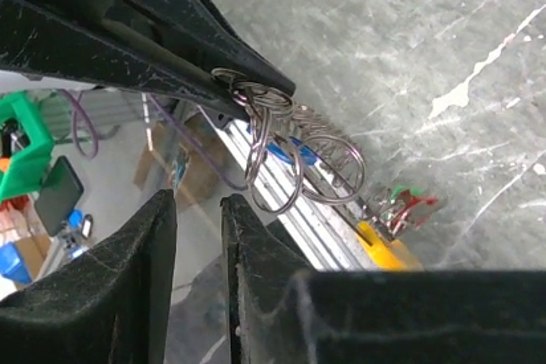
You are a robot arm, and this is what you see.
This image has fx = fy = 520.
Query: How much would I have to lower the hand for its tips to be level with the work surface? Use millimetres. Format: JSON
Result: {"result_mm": 331}
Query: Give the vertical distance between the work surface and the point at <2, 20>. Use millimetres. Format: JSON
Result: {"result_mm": 376}
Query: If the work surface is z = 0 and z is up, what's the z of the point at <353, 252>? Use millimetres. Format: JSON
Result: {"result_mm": 0}
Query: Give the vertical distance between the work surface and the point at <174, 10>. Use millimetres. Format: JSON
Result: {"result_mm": 326}
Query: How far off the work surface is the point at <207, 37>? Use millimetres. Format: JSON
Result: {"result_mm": 314}
